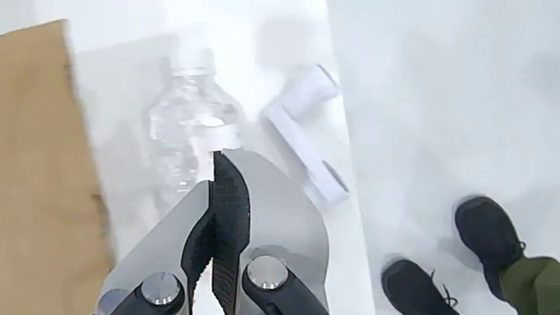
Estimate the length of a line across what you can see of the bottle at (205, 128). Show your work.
True size ≈ 8.3 cm
Opposite edges: (148, 135), (240, 124)
Size in the image = √((240 − 148)² + (135 − 124)²) = 93 px
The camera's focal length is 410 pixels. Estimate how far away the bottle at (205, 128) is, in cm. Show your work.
Depth = focal length × true size ÷ size in the image = 410 × 8.3 ÷ 93 = 36.6 cm
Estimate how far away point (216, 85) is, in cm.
35.1
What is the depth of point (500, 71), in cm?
89.2
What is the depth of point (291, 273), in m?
0.088
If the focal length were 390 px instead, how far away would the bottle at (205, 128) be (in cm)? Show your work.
Depth = focal length × true size ÷ size in the image = 390 × 8.3 ÷ 93 = 34.8 cm
